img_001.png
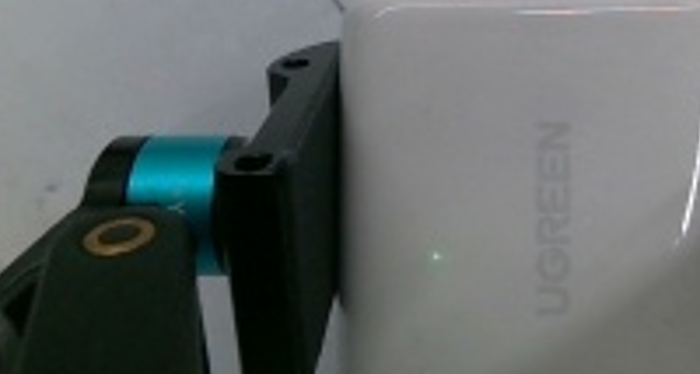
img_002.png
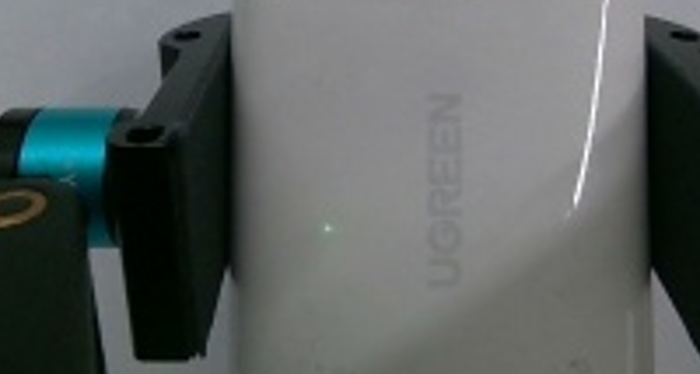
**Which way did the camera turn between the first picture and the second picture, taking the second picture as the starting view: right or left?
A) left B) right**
A) left

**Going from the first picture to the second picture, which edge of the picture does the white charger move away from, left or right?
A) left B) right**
B) right

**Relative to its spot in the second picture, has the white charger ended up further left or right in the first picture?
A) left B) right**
B) right

